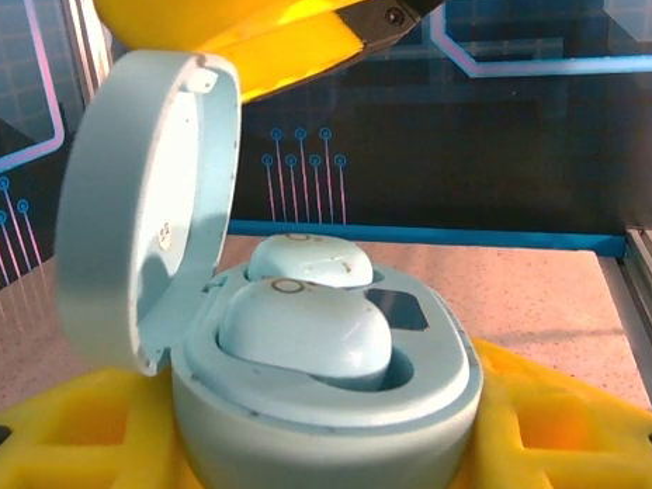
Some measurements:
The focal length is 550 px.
If a vertical crop line were drawn between the lid and the seated earbud at (322, 332), which side, left or right, should you keep to retain the seated earbud at (322, 332)?
Right
Tap the seated earbud at (322, 332) on its right side, camera view. Does the seated earbud at (322, 332) end up farther or closer, relative to the lid?
Closer
